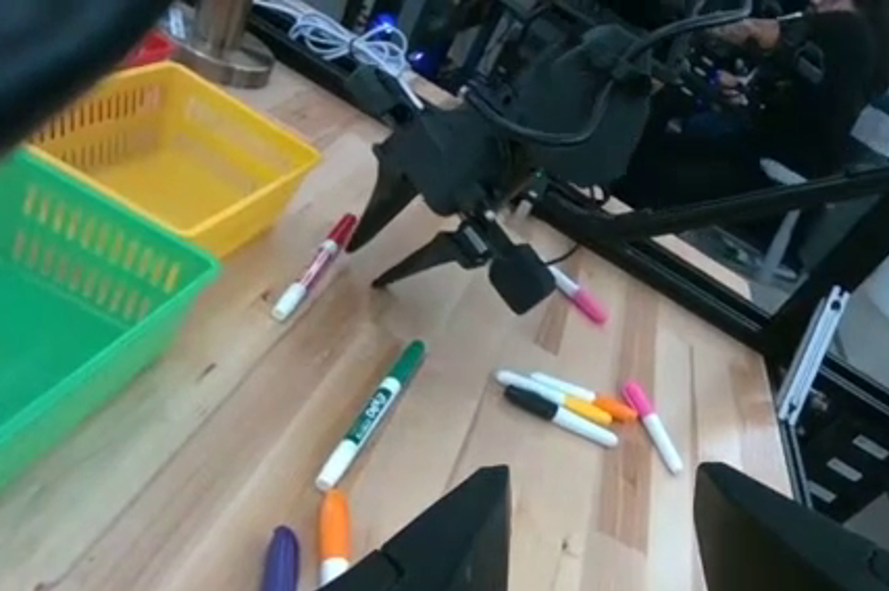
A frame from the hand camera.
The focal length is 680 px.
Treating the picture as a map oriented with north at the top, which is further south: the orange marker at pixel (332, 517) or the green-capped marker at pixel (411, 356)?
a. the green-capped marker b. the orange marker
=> b
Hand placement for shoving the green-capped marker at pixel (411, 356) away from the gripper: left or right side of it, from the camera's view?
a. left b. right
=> b
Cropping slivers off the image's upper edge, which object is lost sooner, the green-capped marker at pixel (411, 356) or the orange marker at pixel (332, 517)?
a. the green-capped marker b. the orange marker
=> a
